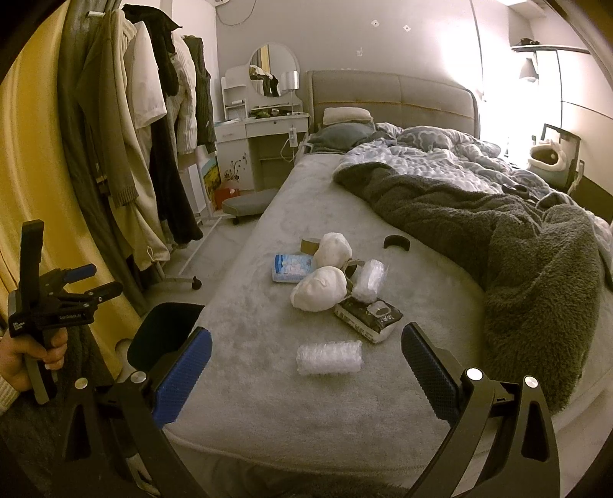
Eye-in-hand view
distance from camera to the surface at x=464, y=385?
60 millimeters
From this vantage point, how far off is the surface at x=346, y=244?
343 millimeters
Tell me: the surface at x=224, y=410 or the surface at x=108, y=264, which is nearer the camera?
the surface at x=224, y=410
